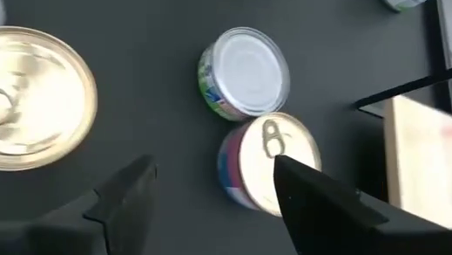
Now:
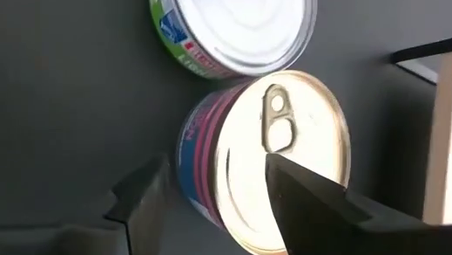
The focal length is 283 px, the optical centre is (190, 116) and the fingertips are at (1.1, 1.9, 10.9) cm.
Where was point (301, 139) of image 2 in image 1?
[287, 148]
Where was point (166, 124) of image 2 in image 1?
[210, 146]
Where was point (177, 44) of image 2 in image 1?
[214, 103]
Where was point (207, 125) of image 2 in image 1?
[233, 144]
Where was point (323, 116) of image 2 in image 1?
[298, 136]
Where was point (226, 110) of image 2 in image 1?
[242, 135]
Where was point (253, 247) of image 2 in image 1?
[272, 210]
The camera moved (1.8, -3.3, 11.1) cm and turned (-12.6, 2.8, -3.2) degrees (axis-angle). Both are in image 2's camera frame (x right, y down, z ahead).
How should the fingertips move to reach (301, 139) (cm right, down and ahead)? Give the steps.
Same point in image 1: (287, 148)
Lens distortion: small
With the camera's turn undone = (287, 148) rotated by (12.6, -2.8, 3.2) degrees = (271, 90)
Parallax in y = 90 − 139 = -49 px
Pixels from centre = 90 − 116 = -26 px
Depth = (focal length × move down − pixels from centre × move ahead) / parallax = (283 × (-3.3) − (-26) × 11.1) / (-49) = (-933.9 − (-288.6)) / (-49) = -645.3 / (-49) = 13.2 cm
Right of the camera = (x − centre x) × depth / focal length = (301 − 190) × 13.2 / 283 = 5.2 cm
Down from the camera = (y − centre y) × depth / focal length = (139 − 116) × 13.2 / 283 = 1.1 cm
Offset = (right, down, depth) − fingertips = (5.2, 1.1, 13.2) − (1.1, 1.9, 10.9) = (4.1, -0.8, 2.3) cm
Between the fingers? no
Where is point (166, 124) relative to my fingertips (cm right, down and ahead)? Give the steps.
Same point in image 1: (210, 146)
Lens distortion: small
With the camera's turn undone = (210, 146) rotated by (12.6, -2.8, 3.2) degrees = (196, 84)
Parallax in y = 84 − 124 = -40 px
Pixels from centre = 84 − 116 = -32 px
Depth = (focal length × move down − pixels from centre × move ahead) / parallax = (283 × (-3.3) − (-32) × 11.1) / (-40) = (-933.9 − (-355.2)) / (-40) = -578.7 / (-40) = 14.5 cm
Right of the camera = (x − centre x) × depth / focal length = (166 − 190) × 14.5 / 283 = -1.2 cm
Down from the camera = (y − centre y) × depth / focal length = (124 − 116) × 14.5 / 283 = 0.4 cm
Offset = (right, down, depth) − fingertips = (-1.2, 0.4, 14.5) − (1.1, 1.9, 10.9) = (-2.3, -1.5, 3.6) cm
Between the fingers? no
